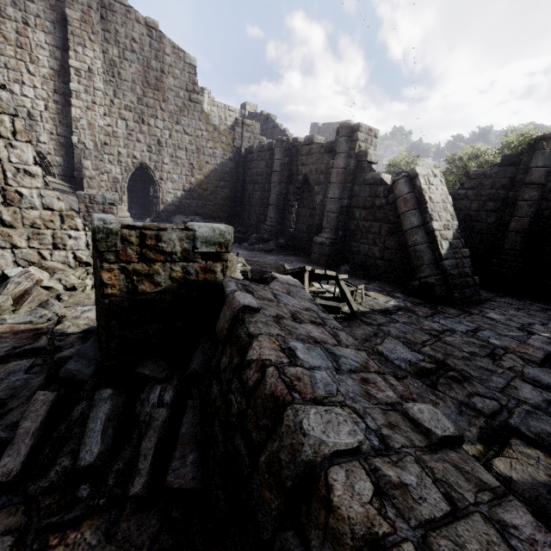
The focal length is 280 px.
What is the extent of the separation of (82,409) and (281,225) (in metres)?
14.0

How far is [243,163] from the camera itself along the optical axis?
1914 cm

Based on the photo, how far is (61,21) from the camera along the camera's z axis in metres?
12.7

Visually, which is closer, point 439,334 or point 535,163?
point 439,334

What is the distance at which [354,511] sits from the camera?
1.10 m

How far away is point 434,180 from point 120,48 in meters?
16.5

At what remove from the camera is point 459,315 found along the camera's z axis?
7.59 meters

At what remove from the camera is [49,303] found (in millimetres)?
5410

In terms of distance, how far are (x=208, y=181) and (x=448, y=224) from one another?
14.5 metres

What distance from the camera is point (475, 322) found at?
23.6ft

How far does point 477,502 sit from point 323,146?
45.1 feet

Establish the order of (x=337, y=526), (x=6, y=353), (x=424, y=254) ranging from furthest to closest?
(x=424, y=254) > (x=6, y=353) > (x=337, y=526)

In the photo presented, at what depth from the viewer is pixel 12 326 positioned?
4590 mm

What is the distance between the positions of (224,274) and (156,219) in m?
16.0

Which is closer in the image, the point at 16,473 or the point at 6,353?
the point at 16,473

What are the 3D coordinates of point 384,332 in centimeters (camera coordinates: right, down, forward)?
(236, 124, 596)

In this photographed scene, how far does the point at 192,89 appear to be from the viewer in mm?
16484

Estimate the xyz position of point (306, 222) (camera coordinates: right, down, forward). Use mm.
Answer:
(1633, -2829, 14719)

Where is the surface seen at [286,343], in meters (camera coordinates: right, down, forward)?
(0.08, 0.53, 2.14)

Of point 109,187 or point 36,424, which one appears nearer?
point 36,424

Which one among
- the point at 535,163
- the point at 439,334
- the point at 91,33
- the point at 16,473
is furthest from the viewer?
the point at 91,33

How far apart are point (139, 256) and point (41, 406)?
1637 mm

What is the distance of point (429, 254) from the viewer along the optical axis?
902cm
